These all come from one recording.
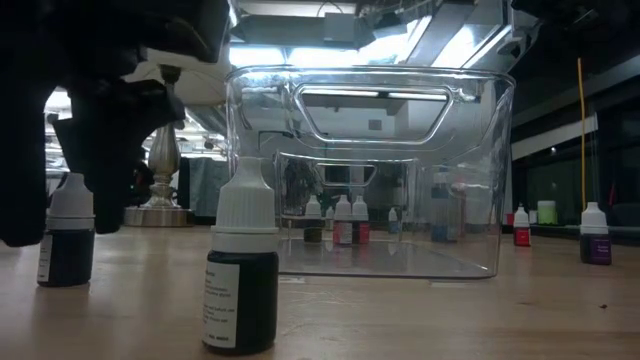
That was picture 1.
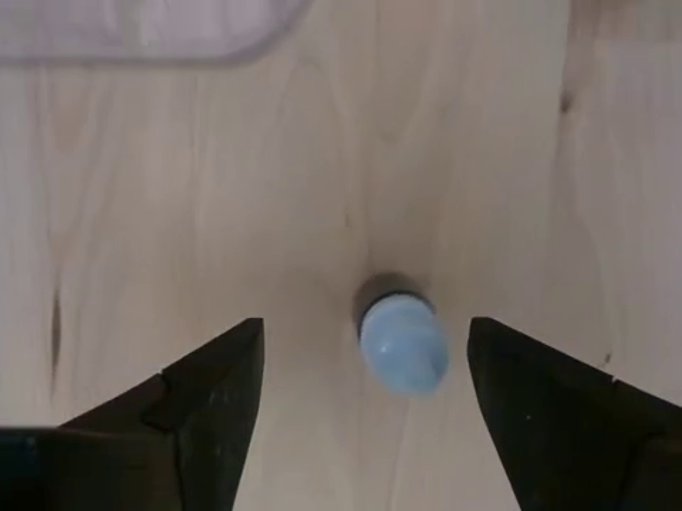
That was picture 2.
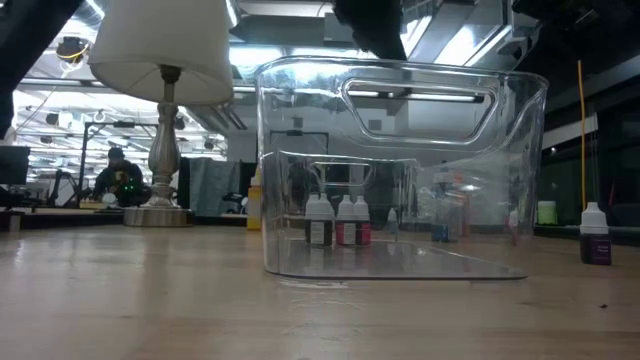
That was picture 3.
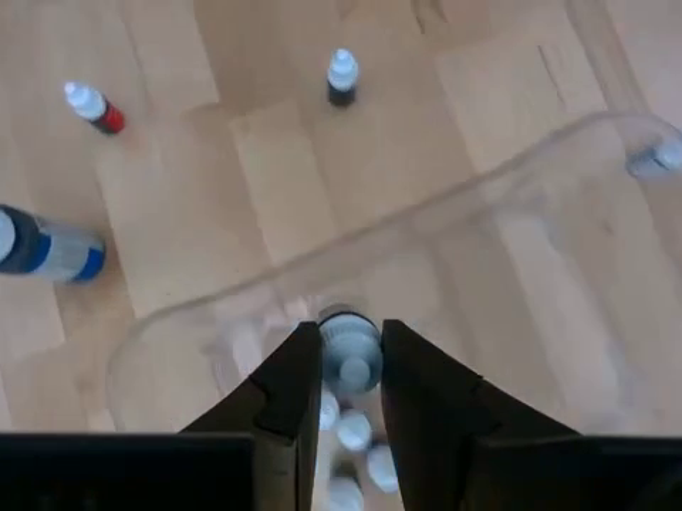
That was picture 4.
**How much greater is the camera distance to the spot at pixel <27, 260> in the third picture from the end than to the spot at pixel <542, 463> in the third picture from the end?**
approximately 0.059 m

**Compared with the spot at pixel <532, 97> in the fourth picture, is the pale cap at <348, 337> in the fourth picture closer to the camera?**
yes

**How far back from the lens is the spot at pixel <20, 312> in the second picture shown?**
approximately 0.140 m

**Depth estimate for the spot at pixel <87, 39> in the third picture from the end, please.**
approximately 0.132 m

